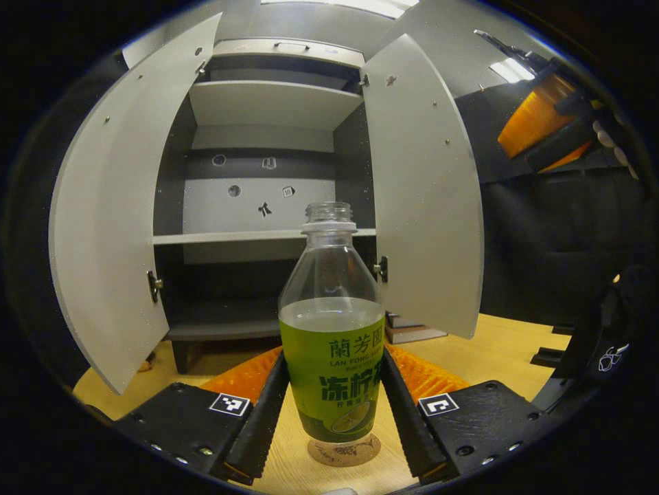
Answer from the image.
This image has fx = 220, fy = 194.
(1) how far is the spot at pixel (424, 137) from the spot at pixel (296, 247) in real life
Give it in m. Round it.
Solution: 0.47 metres
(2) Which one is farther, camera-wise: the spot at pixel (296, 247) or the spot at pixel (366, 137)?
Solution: The spot at pixel (296, 247)
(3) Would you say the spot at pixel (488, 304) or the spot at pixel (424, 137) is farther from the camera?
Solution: The spot at pixel (488, 304)
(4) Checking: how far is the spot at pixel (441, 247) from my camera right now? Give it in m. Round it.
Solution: 0.31 metres
